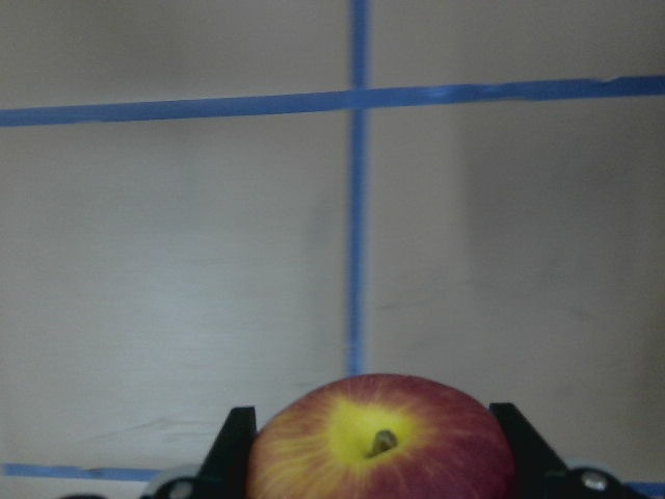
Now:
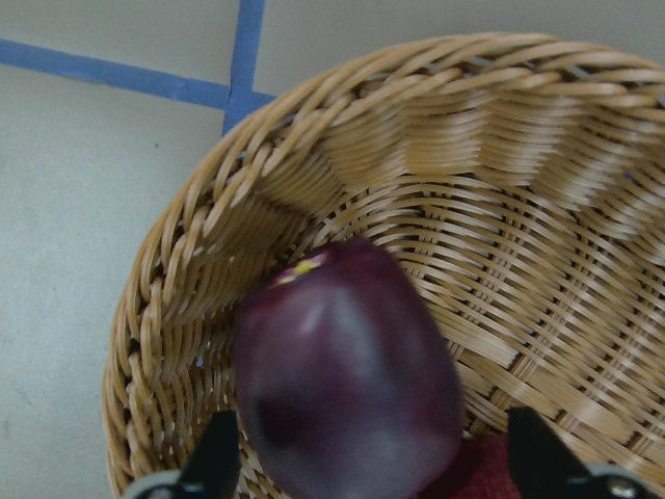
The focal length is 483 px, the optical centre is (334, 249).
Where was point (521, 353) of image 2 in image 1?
out of view
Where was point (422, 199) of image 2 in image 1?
out of view
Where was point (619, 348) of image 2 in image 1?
out of view
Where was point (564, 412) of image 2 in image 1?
out of view
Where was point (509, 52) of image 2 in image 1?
out of view
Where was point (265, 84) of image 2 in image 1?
out of view
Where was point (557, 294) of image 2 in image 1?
out of view
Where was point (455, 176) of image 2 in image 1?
out of view
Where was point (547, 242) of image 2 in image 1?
out of view
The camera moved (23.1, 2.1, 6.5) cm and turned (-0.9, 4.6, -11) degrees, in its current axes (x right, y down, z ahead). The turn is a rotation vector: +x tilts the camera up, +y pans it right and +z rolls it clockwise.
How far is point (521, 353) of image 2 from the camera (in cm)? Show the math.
Match in image 1: out of view, so can't triangulate
Depth by eye ≈ 21.2 cm
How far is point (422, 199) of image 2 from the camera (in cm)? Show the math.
Match in image 1: out of view, so can't triangulate
Depth by eye ≈ 19.8 cm
